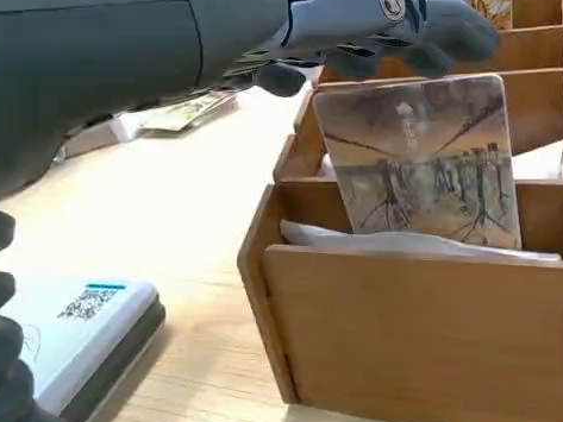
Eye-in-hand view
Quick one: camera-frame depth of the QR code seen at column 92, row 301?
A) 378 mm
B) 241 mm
B)
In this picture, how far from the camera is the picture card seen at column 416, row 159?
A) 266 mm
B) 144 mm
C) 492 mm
B)
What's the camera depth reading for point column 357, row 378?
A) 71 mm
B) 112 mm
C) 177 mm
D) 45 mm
C)
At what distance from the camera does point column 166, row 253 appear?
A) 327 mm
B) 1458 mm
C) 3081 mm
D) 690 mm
A)
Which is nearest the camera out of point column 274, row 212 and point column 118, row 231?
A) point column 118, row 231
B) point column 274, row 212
B)
